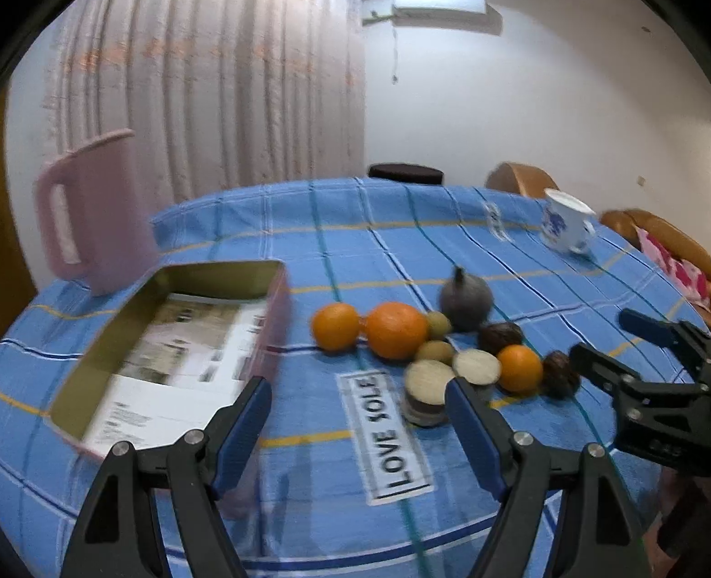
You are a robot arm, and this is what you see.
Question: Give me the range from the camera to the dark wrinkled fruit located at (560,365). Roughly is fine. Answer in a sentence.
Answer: From the lens, the dark wrinkled fruit located at (560,365) is about 15 cm away.

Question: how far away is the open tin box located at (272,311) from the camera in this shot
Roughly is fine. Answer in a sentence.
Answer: The depth of the open tin box located at (272,311) is 19 cm.

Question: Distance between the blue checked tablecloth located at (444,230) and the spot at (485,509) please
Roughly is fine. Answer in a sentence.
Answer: As the crow flies, the blue checked tablecloth located at (444,230) to the spot at (485,509) is 39 cm.

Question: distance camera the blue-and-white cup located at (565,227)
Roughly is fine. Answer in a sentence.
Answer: The distance between the camera and the blue-and-white cup located at (565,227) comes out to 38 cm.

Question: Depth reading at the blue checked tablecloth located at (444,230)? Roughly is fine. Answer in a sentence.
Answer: From the lens, the blue checked tablecloth located at (444,230) is about 43 cm away.

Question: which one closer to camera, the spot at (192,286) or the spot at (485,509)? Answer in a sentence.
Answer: The spot at (192,286) and the spot at (485,509) differ in depth, and the closer of them is the spot at (485,509).

